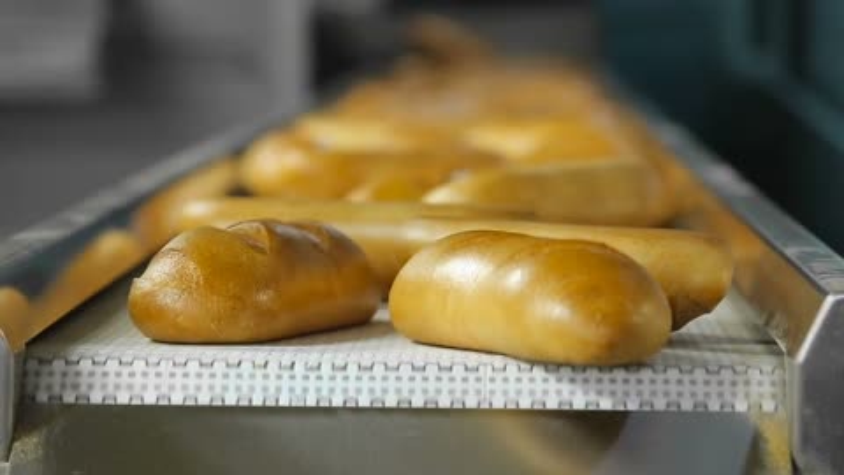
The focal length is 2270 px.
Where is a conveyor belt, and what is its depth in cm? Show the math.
Location: (392, 372)
Edges: (29, 366), (783, 377)
Size in pixels = √((783 − 29)² + (377 − 366)²) = 754 px
Actual size ≈ 60.0 cm
Distance = focal length × actual size ÷ size in pixels = 2270 × 60.0 ÷ 754 = 180.6 cm
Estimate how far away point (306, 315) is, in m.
1.897
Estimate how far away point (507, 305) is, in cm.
178.7
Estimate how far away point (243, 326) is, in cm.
186.0
